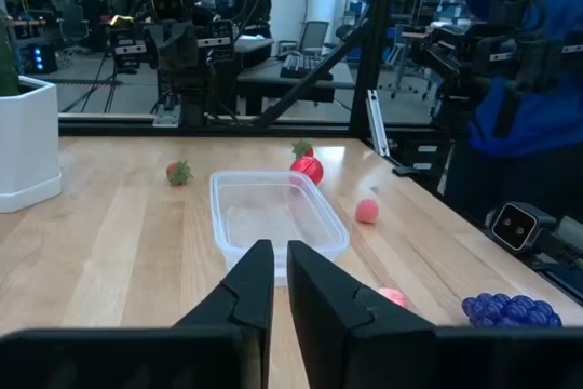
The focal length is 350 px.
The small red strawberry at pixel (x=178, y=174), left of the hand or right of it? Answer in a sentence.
The lateral correction needed for the small red strawberry at pixel (x=178, y=174) is to the left.

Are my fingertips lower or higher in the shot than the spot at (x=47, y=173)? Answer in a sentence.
In the shot, the fingertips appear lower than the spot at (x=47, y=173).

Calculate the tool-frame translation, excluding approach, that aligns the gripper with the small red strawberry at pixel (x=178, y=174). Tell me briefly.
Move 11.3cm to the left and 8.3cm down.

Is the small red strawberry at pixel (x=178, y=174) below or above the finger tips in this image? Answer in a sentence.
The small red strawberry at pixel (x=178, y=174) appears above the finger tips in the image.

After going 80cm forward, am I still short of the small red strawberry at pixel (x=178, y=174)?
no

